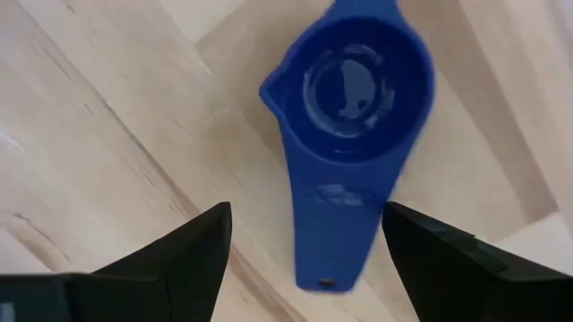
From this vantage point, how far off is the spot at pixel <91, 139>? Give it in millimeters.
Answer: It's about 131 mm away.
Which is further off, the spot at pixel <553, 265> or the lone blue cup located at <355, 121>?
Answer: Farther: the spot at pixel <553, 265>
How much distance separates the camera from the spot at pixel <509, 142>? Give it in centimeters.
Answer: It's roughly 12.4 cm from the lens.
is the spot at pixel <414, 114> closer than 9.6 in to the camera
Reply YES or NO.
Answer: YES.
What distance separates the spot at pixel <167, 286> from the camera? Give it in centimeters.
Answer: I'd estimate 5.9 cm.
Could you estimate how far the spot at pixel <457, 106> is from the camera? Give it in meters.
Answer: Maybe 0.120 m.
